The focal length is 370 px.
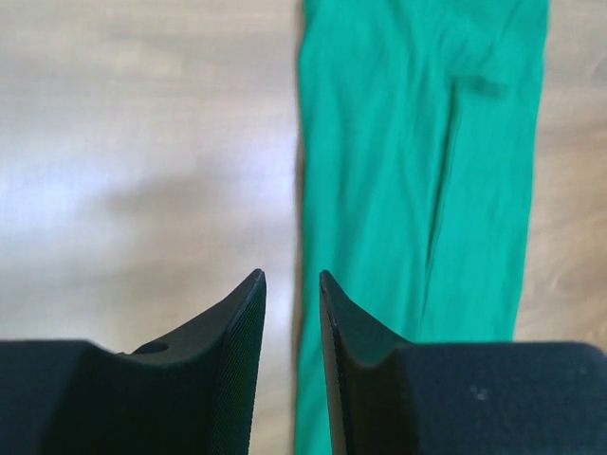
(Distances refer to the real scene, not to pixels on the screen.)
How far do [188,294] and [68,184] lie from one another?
0.090 metres

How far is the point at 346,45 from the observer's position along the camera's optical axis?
0.255 meters

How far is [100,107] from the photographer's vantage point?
20.2cm

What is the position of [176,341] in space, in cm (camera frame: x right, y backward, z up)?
(-2.7, -7.8, -2.3)

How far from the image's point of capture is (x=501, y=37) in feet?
1.003

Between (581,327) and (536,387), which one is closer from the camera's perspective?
(536,387)

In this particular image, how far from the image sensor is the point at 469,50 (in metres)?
0.295

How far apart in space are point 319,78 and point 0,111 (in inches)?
7.09

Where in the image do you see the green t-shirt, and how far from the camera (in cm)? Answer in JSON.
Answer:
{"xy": [417, 190], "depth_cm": 28.5}

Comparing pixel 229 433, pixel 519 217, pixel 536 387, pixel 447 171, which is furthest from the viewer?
pixel 519 217

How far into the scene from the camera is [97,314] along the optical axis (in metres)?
0.210

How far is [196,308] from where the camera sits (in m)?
0.231

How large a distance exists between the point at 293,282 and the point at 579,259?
1.003ft

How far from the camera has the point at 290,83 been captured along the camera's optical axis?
9.54 inches

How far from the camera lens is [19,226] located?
193mm

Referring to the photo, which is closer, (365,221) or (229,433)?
(229,433)

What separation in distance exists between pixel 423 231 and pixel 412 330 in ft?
0.255

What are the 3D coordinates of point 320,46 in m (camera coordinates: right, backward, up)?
(0.009, -0.247, 0.124)
